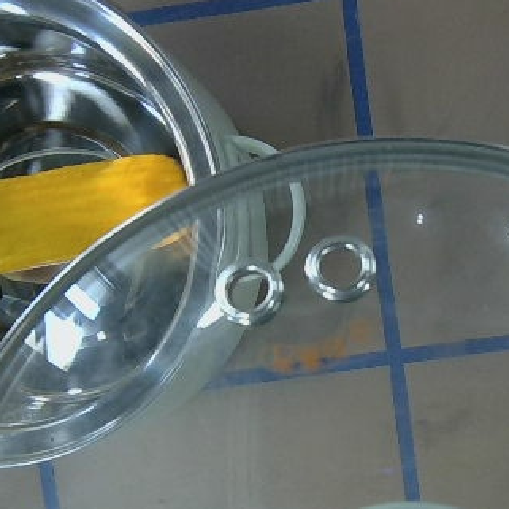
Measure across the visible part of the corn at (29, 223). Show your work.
Actual size ≈ 4.8 cm
Edge pixels: (21, 177), (38, 266)
Apparent size = sqrt((38 - 21)^2 + (266 - 177)^2) = 91 px
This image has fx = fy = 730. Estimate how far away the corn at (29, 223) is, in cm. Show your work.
Depth = focal length * actual size / apparent size = 730 * 4.8 / 91 = 38.5 cm
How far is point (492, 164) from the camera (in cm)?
19.0
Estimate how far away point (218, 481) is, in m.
0.427
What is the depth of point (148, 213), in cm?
18.9
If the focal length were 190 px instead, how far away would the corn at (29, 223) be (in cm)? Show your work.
Depth = focal length * actual size / apparent size = 190 * 4.8 / 91 = 10.0 cm
